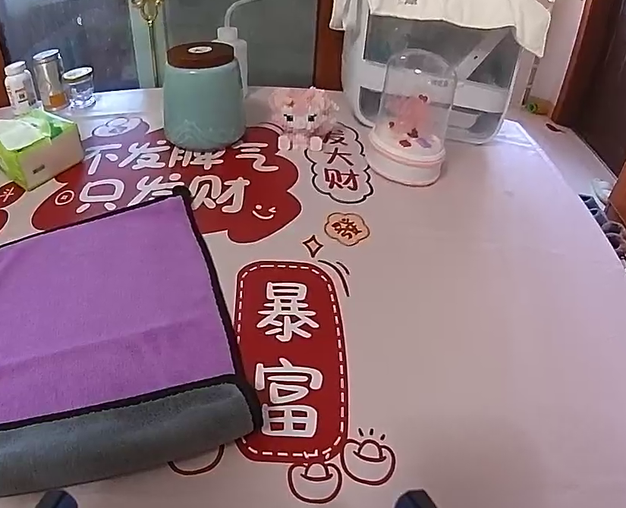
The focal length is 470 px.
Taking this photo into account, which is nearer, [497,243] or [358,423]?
[358,423]

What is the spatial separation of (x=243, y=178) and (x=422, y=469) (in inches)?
15.94

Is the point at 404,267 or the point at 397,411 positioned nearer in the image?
the point at 397,411

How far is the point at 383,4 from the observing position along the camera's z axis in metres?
0.556

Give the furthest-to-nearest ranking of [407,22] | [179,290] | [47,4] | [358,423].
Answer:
[47,4] → [407,22] → [179,290] → [358,423]

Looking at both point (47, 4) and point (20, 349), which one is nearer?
point (20, 349)

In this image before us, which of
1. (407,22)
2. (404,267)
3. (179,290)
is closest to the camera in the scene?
(179,290)

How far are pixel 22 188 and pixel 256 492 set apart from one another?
20.34 inches

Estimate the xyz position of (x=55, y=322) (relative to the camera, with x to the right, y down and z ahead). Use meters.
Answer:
(-0.238, 0.055, 0.381)

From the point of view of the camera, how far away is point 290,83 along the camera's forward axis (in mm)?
878

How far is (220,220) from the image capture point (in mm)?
515

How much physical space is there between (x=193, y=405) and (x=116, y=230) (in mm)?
247

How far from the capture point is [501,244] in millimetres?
550

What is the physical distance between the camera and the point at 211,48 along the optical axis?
1.889 ft

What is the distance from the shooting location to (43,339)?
0.365m

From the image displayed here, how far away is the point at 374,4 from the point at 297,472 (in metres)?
0.560

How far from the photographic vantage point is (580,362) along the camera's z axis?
431 mm

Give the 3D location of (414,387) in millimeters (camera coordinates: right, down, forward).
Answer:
(90, 110, 381)

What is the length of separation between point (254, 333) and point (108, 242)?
0.198 meters

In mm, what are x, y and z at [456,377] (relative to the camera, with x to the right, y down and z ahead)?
(132, 104, 395)

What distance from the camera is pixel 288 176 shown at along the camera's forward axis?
23.39 inches

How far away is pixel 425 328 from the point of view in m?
0.431

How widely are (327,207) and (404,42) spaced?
0.310 meters
